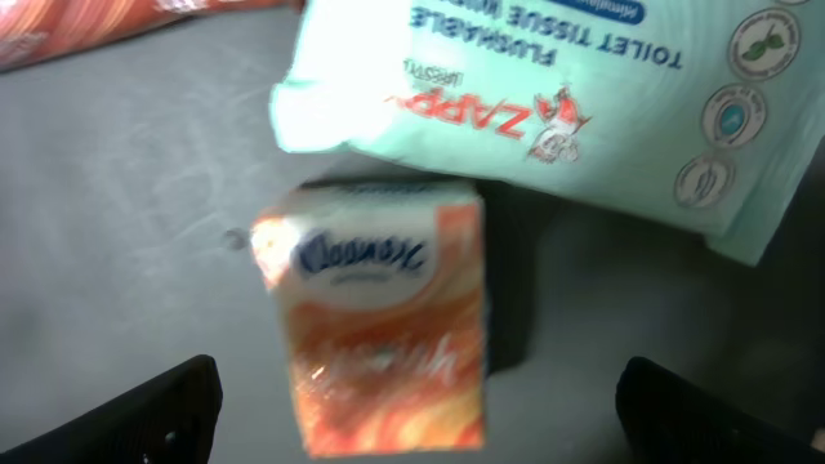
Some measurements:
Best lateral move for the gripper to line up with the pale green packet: right.
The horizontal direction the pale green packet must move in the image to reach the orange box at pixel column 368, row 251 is left.
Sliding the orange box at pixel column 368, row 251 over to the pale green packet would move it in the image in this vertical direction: up.
